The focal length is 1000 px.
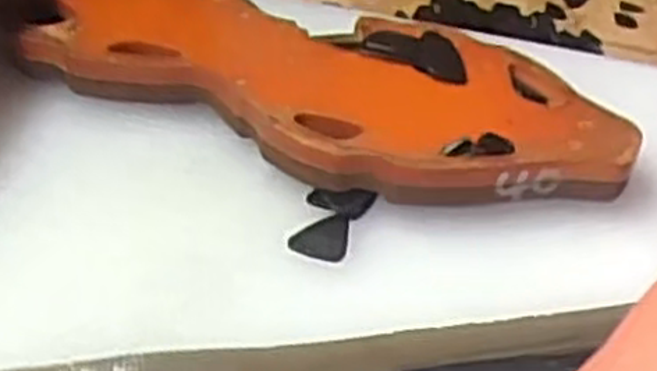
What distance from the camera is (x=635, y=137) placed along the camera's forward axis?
0.432 metres

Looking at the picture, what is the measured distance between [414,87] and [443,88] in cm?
1.4

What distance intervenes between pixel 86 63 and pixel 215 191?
86 millimetres

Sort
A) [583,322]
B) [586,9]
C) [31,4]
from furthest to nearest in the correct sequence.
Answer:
1. [586,9]
2. [31,4]
3. [583,322]

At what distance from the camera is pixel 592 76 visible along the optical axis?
0.514 meters

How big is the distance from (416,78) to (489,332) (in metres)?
0.132

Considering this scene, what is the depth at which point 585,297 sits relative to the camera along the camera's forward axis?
40.1 centimetres

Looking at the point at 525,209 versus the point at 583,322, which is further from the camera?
the point at 525,209

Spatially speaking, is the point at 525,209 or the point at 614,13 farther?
the point at 614,13

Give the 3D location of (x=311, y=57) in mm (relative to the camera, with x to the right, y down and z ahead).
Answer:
(-8, -59, 469)

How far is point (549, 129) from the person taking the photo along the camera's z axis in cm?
43.6

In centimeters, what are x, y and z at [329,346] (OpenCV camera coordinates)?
(0.0, 6.0, 37.3)

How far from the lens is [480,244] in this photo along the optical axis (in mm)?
418

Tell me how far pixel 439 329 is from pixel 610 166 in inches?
4.16

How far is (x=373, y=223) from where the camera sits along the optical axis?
42.2 cm

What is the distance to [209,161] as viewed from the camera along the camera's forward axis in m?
0.452

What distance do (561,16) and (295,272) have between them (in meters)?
0.288

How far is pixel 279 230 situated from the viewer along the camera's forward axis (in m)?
0.419

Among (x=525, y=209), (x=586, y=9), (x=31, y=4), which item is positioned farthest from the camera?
(x=586, y=9)

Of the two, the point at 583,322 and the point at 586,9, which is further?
the point at 586,9

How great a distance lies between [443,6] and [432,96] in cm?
17.0

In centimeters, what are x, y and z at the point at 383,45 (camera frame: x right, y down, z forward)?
(2.6, -6.7, 47.8)

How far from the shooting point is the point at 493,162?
1.351ft
